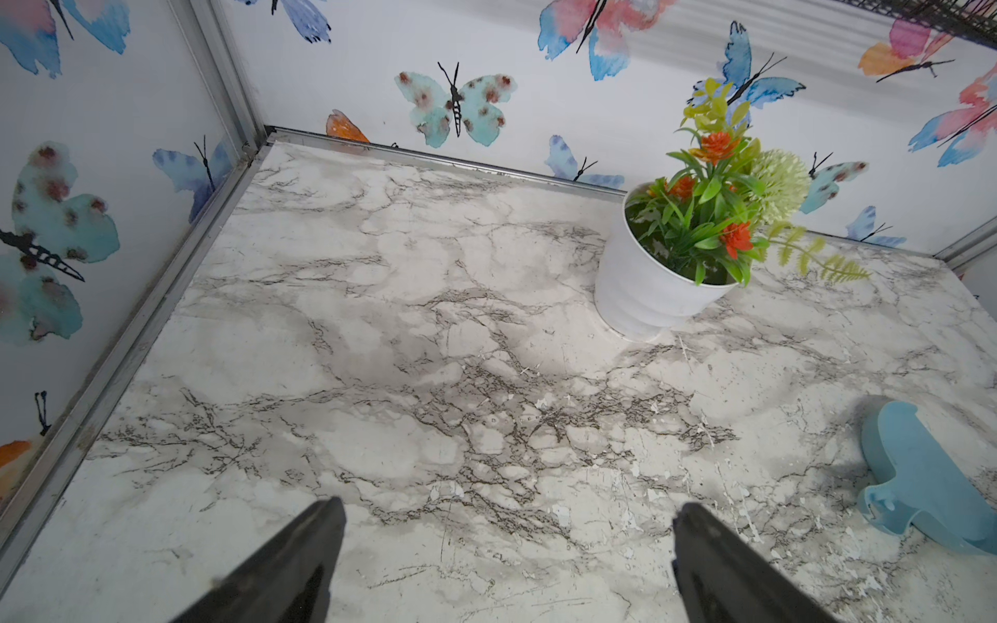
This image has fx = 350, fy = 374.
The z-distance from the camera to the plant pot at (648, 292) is 0.316 metres.
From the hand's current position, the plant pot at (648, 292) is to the right.
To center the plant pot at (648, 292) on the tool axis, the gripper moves 0.132 metres to the right and 0.035 metres down.
